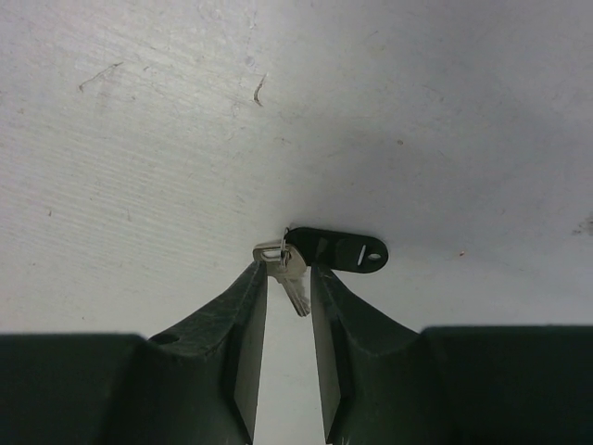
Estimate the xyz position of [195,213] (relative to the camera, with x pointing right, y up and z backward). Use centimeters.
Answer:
(-4.4, 0.3, -16.3)

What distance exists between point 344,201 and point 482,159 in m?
0.06

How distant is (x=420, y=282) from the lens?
17.7cm

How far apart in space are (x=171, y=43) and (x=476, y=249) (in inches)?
5.84

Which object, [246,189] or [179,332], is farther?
[246,189]

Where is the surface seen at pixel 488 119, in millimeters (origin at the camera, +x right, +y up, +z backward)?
(68, 36, -128)

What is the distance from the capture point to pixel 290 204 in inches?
6.14

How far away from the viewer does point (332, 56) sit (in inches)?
4.71

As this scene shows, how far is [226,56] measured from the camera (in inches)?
4.81

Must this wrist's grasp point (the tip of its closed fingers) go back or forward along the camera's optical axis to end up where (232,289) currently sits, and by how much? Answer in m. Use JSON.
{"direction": "back", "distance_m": 0.041}

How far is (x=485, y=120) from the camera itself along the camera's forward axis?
0.420 feet

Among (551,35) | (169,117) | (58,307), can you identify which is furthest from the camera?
(58,307)

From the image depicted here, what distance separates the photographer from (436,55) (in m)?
0.12

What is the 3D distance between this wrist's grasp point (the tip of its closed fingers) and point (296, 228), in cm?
2.1

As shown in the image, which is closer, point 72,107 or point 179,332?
point 179,332

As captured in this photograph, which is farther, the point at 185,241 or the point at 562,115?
the point at 185,241

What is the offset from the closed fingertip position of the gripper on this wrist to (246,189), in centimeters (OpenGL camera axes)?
(-1.7, 3.2, -0.4)

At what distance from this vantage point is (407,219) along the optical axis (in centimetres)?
15.6

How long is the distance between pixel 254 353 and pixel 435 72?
0.344 ft

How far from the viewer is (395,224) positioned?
15.8 cm

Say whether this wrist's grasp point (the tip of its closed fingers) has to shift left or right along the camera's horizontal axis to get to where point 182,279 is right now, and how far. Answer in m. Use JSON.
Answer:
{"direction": "left", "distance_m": 0.055}

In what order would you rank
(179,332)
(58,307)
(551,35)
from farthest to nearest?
(58,307) > (551,35) > (179,332)

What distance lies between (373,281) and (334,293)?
81 millimetres

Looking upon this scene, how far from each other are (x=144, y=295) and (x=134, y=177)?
0.08 metres

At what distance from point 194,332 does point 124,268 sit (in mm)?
130

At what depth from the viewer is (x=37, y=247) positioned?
0.18 m

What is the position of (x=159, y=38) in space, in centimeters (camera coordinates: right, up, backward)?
(-4.5, 6.1, -12.0)
